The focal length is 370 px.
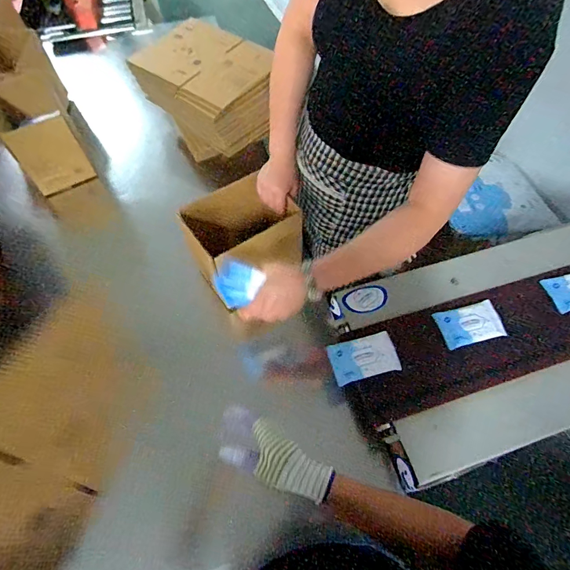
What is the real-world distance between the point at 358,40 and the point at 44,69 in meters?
1.16

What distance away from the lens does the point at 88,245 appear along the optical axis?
131.5 centimetres

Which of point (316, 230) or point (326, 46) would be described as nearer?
point (326, 46)

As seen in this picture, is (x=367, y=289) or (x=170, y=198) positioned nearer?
(x=367, y=289)

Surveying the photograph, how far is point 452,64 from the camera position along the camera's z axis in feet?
2.13

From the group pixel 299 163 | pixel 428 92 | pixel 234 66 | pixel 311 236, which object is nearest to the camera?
pixel 428 92

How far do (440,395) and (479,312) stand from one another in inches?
9.04

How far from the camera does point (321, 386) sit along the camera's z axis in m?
0.93

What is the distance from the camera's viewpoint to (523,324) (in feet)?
2.94

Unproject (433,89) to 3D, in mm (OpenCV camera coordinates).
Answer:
(263, -341, 681)

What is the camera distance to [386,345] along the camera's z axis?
76.6cm

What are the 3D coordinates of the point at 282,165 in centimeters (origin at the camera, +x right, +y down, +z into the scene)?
(-0.3, -27.4, 89.4)

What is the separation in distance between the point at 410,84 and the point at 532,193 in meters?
1.36

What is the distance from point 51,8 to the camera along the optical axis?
7.201 ft

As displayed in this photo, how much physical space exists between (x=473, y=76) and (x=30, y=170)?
1269 mm

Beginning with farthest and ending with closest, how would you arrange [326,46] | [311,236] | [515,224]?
[515,224] → [311,236] → [326,46]

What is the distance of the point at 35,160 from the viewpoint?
1236 millimetres

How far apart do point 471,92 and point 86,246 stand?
122.0 centimetres

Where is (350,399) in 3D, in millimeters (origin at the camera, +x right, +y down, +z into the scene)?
(162, 283, 879)

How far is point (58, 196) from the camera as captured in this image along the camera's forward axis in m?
1.29

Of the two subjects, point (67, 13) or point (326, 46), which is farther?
point (67, 13)

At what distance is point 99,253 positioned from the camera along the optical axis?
52.10 inches

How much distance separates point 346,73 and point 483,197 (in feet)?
4.01
